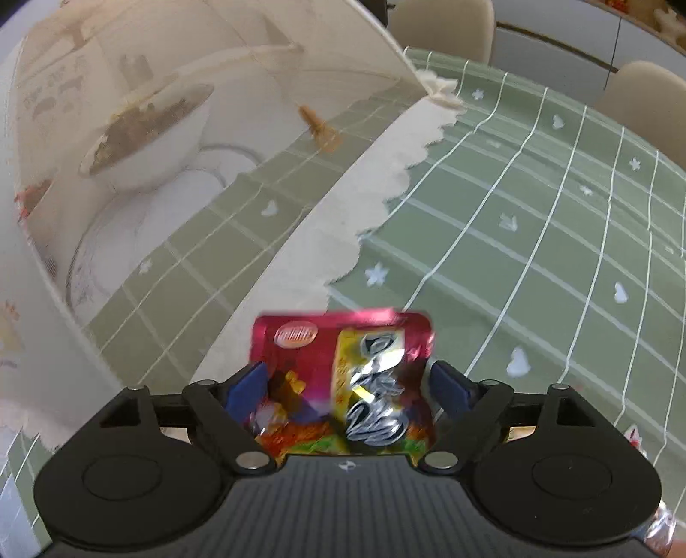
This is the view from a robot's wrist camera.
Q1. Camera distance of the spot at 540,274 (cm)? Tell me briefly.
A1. Depth: 18.1 cm.

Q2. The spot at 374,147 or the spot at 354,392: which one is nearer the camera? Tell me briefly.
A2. The spot at 354,392 is the nearer one.

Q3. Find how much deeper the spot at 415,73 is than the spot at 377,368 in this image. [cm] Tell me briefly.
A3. Around 15.1 cm deeper.

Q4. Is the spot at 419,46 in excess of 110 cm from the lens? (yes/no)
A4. no

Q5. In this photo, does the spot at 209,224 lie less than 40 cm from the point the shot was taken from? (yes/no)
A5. yes

